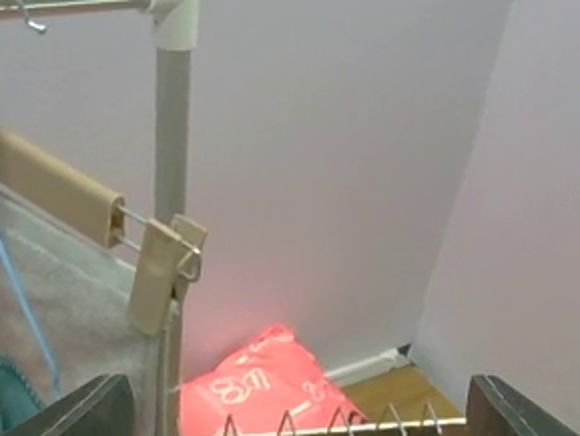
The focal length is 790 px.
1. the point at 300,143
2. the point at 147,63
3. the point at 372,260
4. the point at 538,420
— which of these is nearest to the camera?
the point at 538,420

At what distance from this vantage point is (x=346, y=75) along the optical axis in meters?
0.84

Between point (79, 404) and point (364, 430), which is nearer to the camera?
point (79, 404)

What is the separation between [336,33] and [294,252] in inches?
10.03

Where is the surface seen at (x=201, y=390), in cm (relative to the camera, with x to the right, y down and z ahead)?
(-9.5, 18.7, 84.1)

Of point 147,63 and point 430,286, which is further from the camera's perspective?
point 430,286

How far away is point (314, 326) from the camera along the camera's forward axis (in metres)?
1.00

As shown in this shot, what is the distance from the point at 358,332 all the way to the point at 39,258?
699mm

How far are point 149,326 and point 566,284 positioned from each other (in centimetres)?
67.1

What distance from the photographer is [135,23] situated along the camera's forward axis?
26.94 inches

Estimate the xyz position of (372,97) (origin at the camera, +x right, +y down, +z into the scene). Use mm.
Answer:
(91, -130, 870)

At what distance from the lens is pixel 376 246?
1.00 meters

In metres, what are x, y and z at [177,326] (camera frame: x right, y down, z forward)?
(-0.056, 0.055, 0.393)

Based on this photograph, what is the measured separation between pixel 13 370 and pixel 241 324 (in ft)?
2.04

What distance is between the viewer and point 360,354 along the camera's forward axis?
3.592 ft

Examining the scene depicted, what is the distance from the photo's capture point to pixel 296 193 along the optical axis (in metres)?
0.88

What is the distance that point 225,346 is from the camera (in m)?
0.93

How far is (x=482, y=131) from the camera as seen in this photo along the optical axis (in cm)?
98.8

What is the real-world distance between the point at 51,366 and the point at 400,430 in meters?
0.20

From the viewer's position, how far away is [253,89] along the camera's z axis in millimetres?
780

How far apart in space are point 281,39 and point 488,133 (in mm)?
338

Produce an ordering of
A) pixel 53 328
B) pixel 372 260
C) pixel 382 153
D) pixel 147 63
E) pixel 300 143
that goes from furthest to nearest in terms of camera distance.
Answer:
pixel 372 260, pixel 382 153, pixel 300 143, pixel 147 63, pixel 53 328

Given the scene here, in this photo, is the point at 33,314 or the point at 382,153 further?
the point at 382,153
